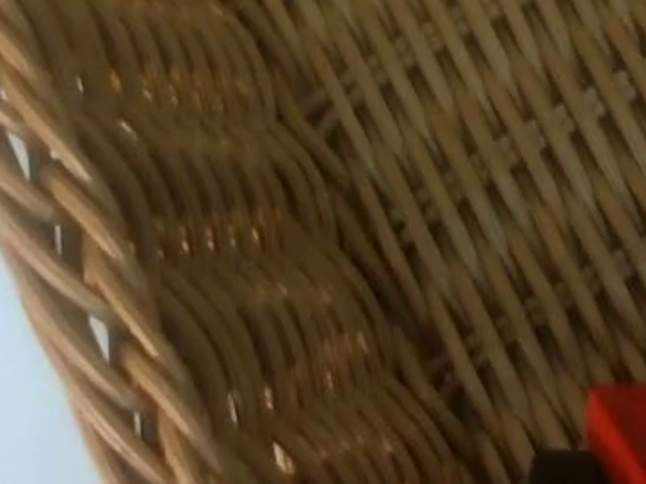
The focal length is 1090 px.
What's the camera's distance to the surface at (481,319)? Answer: 17 cm
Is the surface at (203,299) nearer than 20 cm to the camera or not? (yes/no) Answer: yes
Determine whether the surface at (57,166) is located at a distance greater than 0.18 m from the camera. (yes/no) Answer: no
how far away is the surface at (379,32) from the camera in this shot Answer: 18 cm
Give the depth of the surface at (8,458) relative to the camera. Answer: 20 cm
